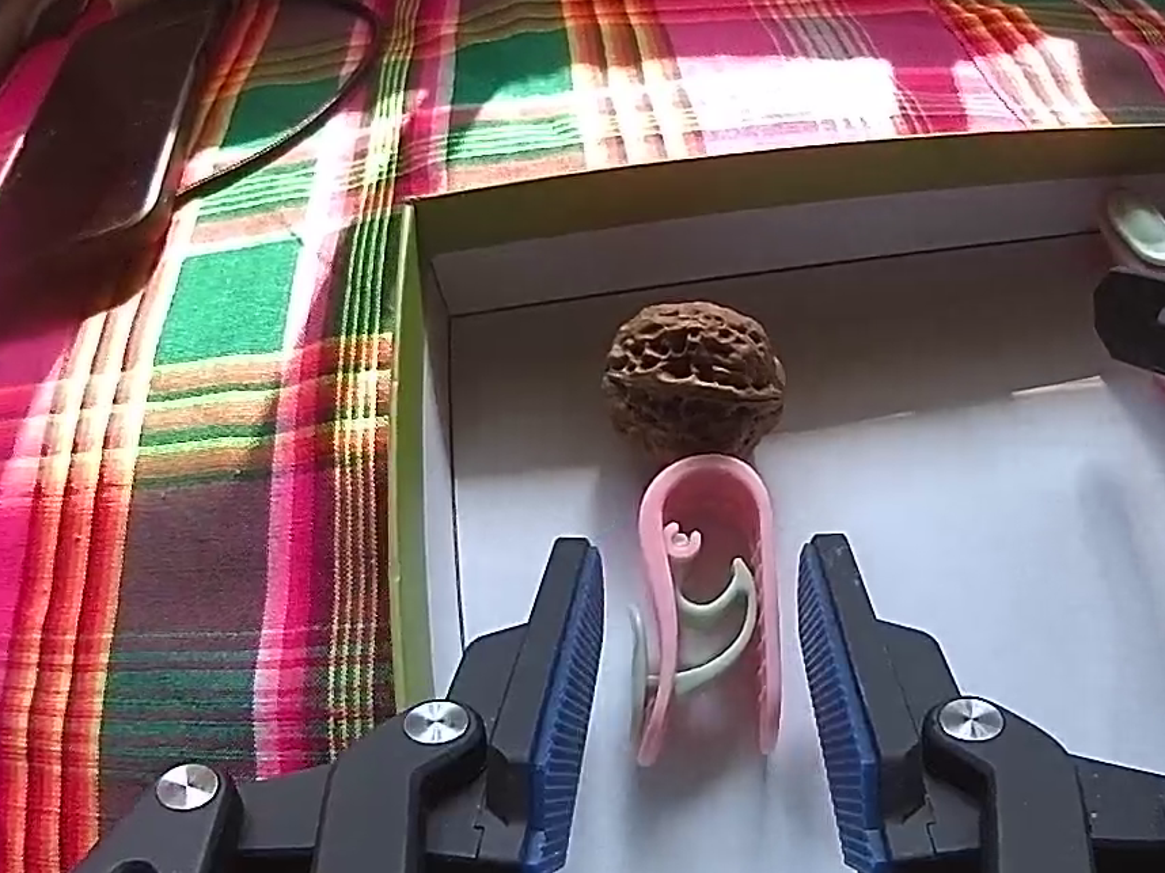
As the frame is displayed, does the pink hook sit down or up from the walnut? -> down
Is the 7.3 centimeters opening of the gripper too small for the walnut? Return a boolean. -> false
